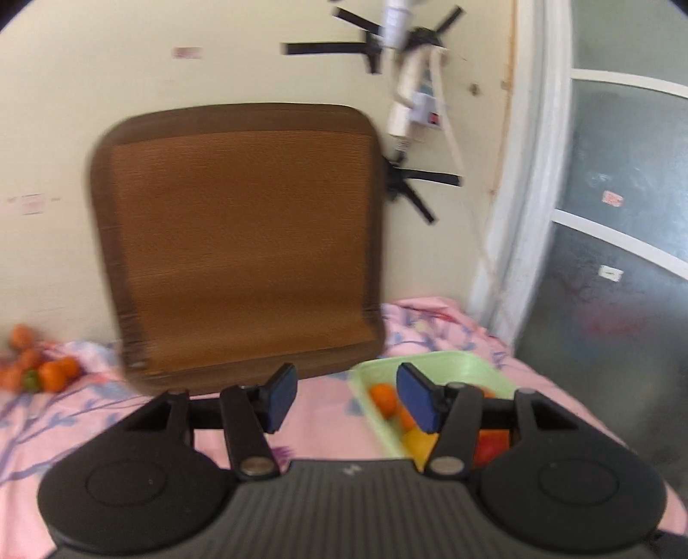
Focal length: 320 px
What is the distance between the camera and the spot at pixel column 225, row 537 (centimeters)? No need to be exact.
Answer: about 4 cm
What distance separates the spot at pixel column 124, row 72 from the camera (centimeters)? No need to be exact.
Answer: about 22 cm
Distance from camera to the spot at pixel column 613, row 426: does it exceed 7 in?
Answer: yes
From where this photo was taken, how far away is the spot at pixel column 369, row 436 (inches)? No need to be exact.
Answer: about 12 in
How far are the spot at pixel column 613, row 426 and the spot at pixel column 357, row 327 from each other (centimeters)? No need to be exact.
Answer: about 48 cm
